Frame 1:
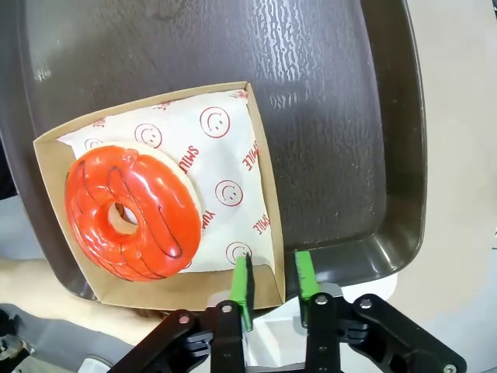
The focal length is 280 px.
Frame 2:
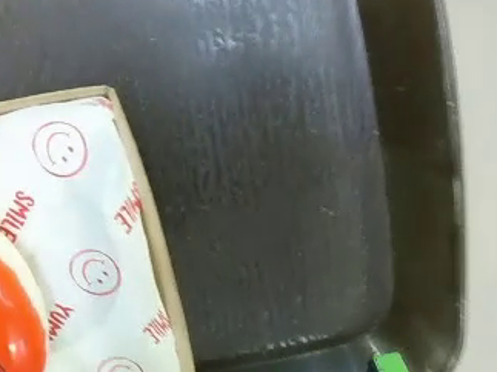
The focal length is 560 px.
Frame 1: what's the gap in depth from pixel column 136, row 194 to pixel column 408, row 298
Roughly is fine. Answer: ~32 centimeters.
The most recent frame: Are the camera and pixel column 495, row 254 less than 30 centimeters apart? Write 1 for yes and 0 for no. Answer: 0
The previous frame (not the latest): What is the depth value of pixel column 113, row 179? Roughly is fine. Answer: ~14 centimeters.
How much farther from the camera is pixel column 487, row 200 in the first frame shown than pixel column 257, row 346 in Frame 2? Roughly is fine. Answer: 15 centimeters.
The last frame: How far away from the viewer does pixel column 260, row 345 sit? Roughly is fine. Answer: ~22 centimeters.
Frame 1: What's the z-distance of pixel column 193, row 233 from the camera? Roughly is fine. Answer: ~15 centimeters.
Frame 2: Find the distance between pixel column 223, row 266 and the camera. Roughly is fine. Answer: ~21 centimeters.
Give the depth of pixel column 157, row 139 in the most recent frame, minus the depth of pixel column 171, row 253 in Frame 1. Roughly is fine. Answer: 4 centimeters.
